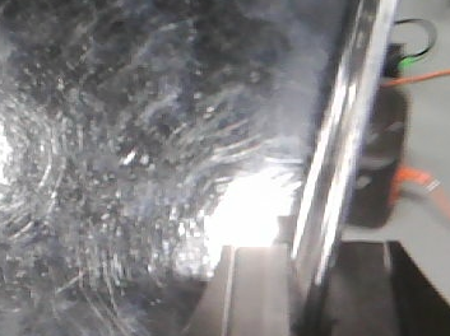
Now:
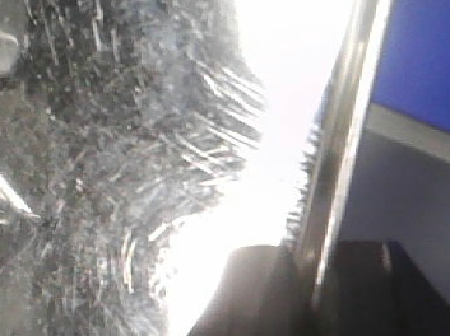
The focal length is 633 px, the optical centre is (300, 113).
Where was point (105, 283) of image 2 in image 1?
[96, 285]
